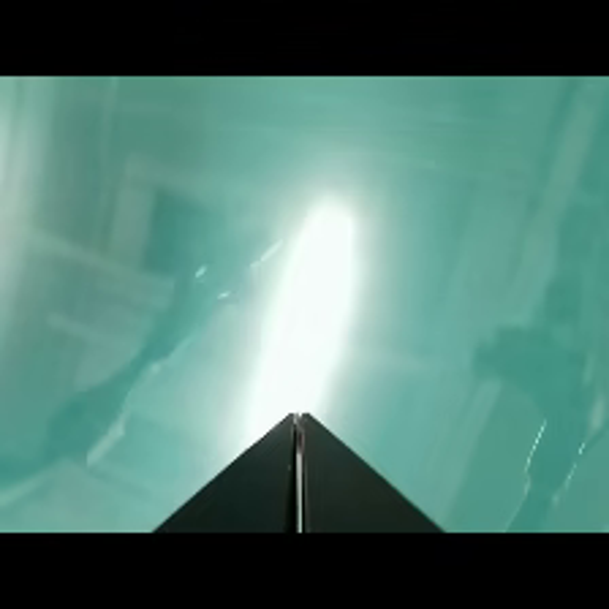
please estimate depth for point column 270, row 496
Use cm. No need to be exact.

12

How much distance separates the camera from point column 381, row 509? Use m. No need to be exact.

0.11

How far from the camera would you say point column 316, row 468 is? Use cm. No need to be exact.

14

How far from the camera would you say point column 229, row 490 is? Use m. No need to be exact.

0.12

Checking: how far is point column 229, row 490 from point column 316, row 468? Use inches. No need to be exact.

1

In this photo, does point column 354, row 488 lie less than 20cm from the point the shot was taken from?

yep

